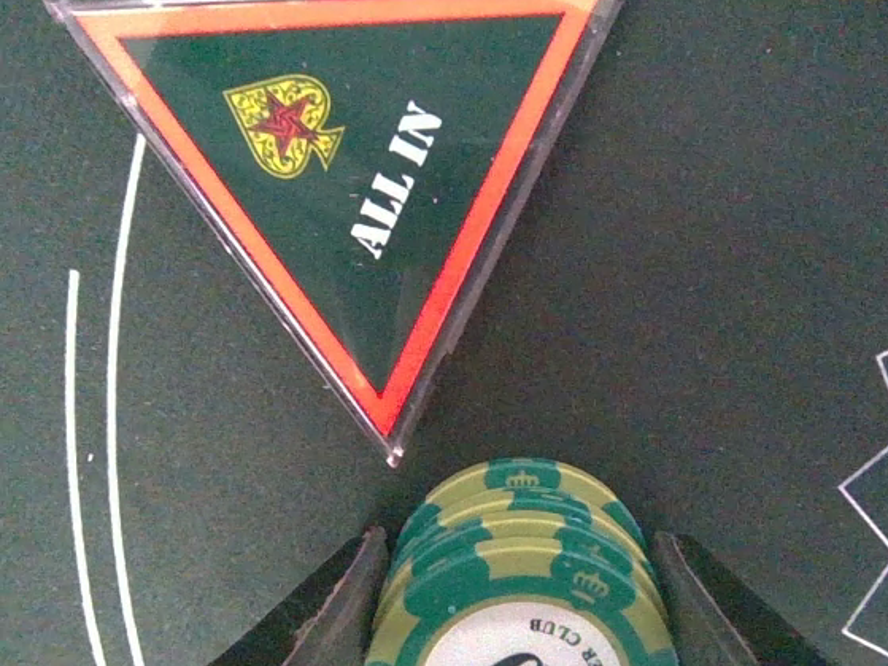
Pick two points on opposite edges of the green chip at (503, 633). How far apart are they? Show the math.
Physical size ≈ 3.6 cm
Edge pixels: (375, 633), (667, 633)
Apparent size = 667 - 375 = 292 px
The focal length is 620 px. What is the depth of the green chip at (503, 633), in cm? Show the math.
Distance from the camera = focal length · physical size / apparent size = 620 · 3.6 / 292 = 7.6 cm
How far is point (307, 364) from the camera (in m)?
0.089
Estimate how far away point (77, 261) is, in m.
0.085
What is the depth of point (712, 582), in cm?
7.3
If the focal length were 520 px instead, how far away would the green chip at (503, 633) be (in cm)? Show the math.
Distance from the camera = focal length · physical size / apparent size = 520 · 3.6 / 292 = 6.4 cm
